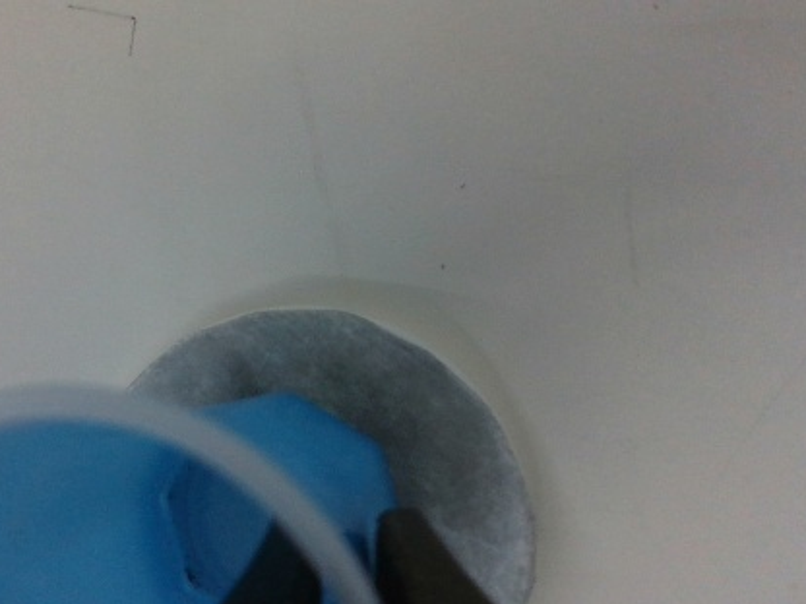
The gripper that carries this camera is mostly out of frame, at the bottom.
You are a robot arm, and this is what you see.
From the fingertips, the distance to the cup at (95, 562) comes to 2.3 inches.
